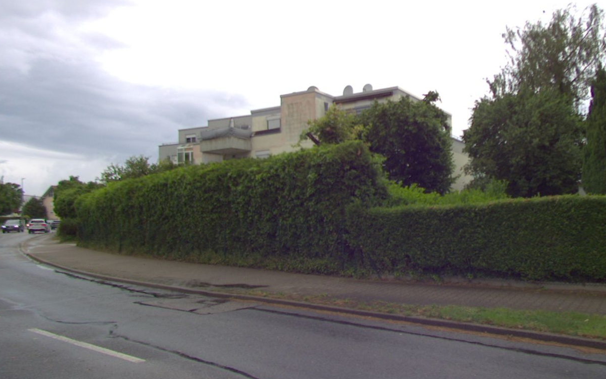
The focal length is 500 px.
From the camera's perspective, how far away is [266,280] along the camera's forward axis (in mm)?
12067

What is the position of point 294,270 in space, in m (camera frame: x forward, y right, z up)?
(13.08, -0.20, -2.06)

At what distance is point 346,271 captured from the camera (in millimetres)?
11867

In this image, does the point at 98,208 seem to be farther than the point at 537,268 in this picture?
Yes

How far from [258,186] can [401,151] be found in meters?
10.5

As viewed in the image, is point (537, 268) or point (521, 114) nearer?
point (537, 268)

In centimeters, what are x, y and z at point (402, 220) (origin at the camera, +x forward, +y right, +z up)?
(1086, 221, -65)

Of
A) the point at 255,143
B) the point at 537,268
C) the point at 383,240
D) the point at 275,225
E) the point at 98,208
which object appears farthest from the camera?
the point at 255,143

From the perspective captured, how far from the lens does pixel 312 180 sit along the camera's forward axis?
41.4 feet

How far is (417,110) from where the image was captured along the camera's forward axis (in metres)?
19.8

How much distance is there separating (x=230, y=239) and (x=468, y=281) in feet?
27.3

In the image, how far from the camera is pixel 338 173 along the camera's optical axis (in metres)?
12.1

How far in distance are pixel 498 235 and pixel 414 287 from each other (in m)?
1.97

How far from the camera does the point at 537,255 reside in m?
9.12

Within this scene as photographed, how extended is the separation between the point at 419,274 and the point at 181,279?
6.02 metres

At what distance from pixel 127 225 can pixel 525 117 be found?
761 inches

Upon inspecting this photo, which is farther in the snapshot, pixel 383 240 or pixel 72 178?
pixel 72 178

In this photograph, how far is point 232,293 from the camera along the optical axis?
50.9ft

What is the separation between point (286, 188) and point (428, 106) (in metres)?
8.56

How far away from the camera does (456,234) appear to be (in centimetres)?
1013

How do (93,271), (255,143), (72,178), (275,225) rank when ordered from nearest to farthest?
1. (275,225)
2. (93,271)
3. (255,143)
4. (72,178)

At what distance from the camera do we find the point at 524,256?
365 inches

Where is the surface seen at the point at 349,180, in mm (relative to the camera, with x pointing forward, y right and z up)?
(11935, 1133, 213)
